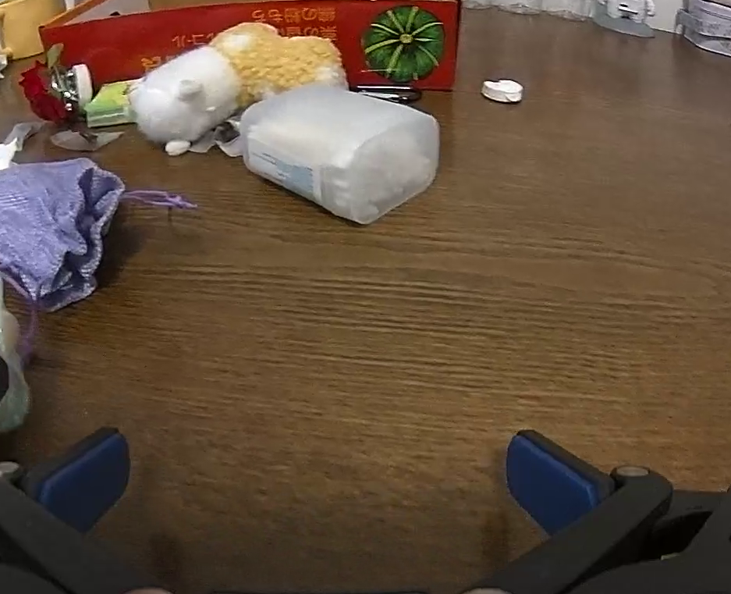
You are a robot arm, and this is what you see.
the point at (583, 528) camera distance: 73 millimetres
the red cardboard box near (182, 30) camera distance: 379 millimetres
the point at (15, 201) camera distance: 235 millimetres
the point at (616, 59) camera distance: 514 millimetres
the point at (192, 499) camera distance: 161 millimetres
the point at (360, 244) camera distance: 261 millimetres
